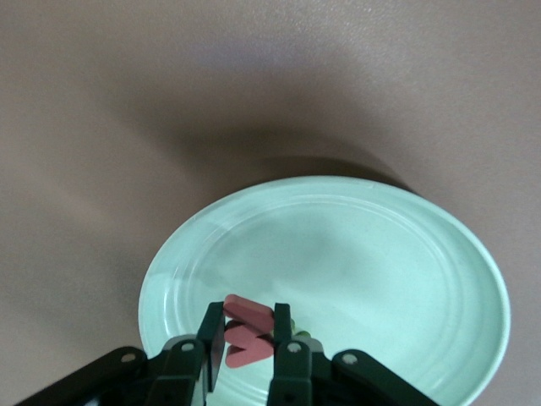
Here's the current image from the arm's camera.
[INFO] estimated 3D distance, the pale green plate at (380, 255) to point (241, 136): 9.8 cm
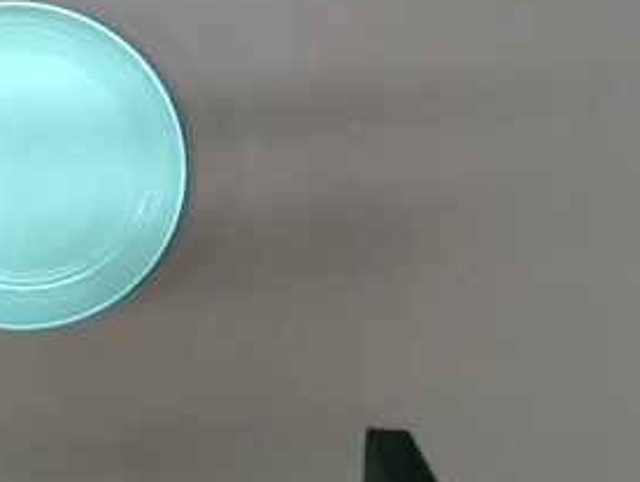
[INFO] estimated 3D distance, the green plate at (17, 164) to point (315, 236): 19.0 cm
